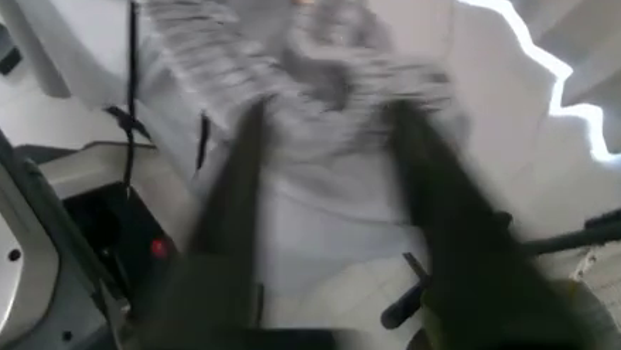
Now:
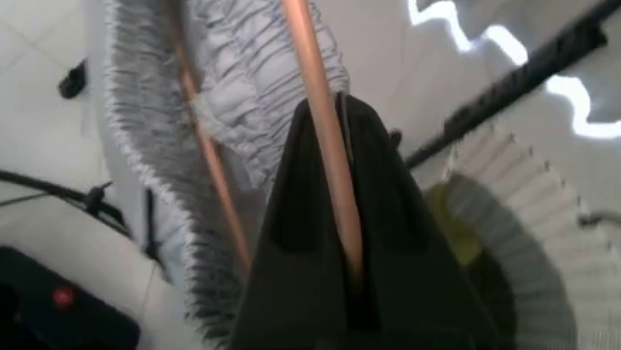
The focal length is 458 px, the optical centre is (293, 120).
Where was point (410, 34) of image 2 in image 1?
[547, 125]
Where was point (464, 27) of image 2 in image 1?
[607, 138]
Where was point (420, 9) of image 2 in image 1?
[564, 104]
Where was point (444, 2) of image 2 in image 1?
[592, 106]
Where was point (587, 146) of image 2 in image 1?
out of view
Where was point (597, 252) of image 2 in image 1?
out of view
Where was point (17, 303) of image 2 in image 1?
[117, 239]
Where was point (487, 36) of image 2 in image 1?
out of view
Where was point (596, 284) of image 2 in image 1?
out of view
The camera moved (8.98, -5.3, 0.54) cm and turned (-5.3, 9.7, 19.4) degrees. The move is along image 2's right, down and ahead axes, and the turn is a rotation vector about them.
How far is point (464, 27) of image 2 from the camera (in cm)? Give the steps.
Match in image 1: (607, 138)
Lens distortion: too large to triangulate
Depth: about 133.6 cm
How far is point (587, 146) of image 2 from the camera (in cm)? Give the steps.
Match in image 1: out of view, so can't triangulate
Depth: about 130.6 cm
